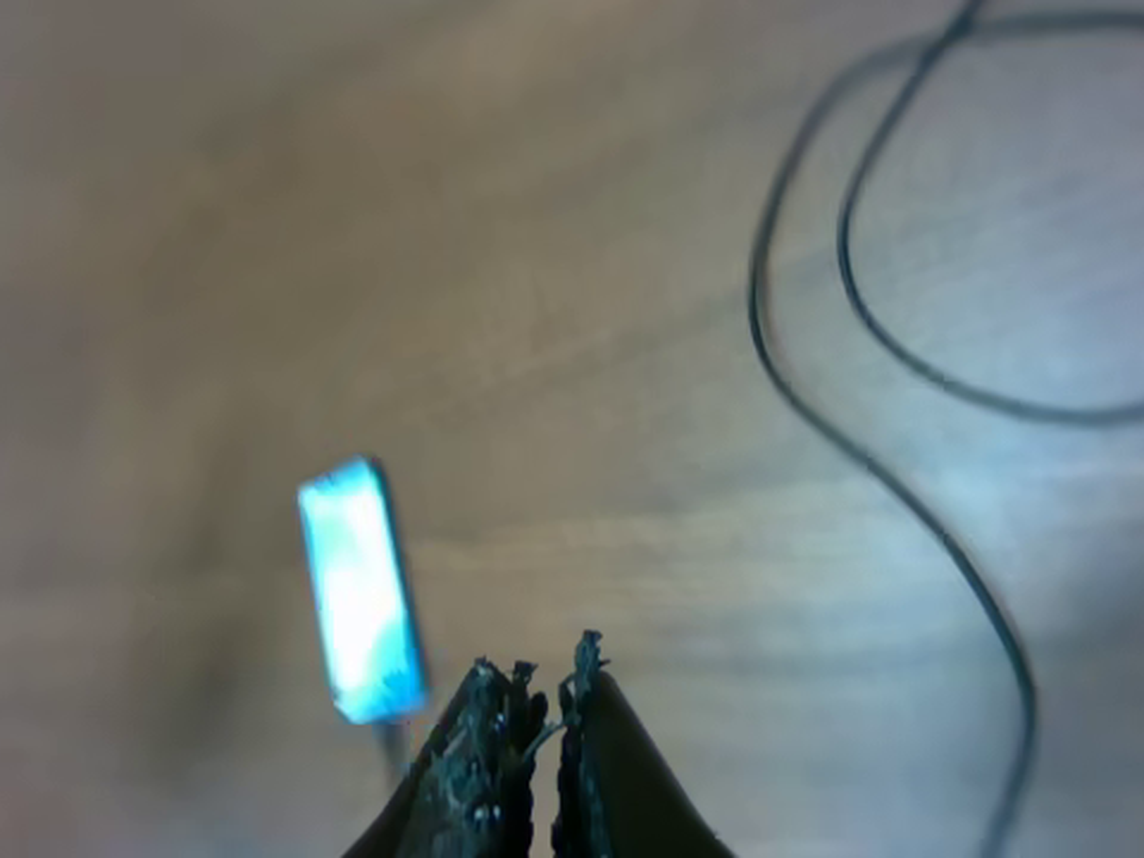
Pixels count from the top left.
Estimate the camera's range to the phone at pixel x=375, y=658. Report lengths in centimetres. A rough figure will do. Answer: 50cm
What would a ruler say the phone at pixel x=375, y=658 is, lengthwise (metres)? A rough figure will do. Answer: 0.17m
